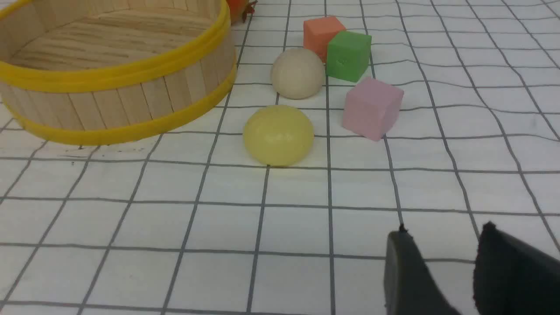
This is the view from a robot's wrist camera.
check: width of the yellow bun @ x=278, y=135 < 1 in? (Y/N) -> N
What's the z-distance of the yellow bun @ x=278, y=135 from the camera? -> 28.7 cm
